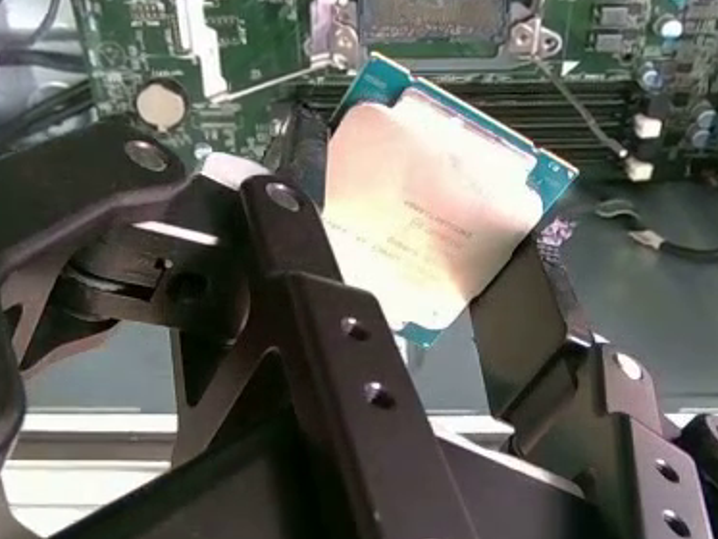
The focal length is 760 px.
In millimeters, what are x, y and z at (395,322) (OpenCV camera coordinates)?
(8, 11, 161)

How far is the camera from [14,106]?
344 mm

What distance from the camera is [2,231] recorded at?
0.08 meters

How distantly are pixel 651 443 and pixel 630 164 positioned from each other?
0.787 ft

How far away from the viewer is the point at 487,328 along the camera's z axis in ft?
0.50

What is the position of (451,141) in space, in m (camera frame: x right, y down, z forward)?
(0.017, -0.023, 0.137)

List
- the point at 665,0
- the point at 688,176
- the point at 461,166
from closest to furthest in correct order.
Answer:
the point at 461,166
the point at 665,0
the point at 688,176

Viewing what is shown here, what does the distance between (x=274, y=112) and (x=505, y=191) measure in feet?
0.65

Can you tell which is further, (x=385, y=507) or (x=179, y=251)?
(x=179, y=251)

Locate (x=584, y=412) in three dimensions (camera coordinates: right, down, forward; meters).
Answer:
(0.033, 0.021, 0.112)

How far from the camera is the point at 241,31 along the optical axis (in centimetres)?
30.3

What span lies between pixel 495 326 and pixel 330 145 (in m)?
0.05

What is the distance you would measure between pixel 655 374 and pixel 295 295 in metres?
0.19

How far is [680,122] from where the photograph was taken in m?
0.32

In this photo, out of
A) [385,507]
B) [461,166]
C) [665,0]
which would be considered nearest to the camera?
[385,507]

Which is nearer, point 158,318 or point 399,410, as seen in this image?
point 399,410

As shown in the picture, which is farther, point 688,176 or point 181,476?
point 688,176

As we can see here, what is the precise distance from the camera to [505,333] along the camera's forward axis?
14.5 cm

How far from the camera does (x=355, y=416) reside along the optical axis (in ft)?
0.24

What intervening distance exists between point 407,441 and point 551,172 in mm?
82

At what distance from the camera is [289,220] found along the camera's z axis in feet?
0.35

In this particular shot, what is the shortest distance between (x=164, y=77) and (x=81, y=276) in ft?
0.77

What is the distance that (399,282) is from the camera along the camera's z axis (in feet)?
0.51
